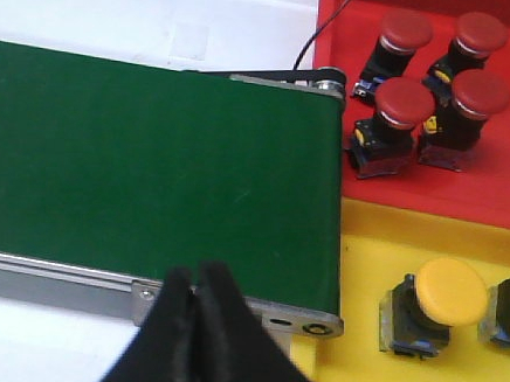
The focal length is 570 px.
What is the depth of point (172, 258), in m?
0.311
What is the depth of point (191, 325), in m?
0.089
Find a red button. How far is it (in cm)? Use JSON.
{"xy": [404, 102], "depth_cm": 37.1}
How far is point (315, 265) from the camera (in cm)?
31.3
